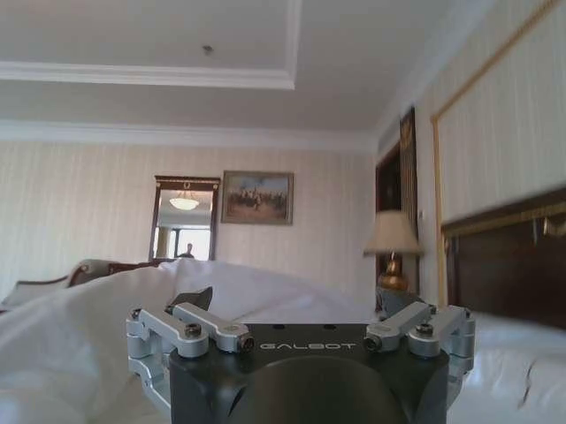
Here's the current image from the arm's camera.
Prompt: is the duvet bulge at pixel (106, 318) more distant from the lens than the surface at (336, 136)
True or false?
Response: False

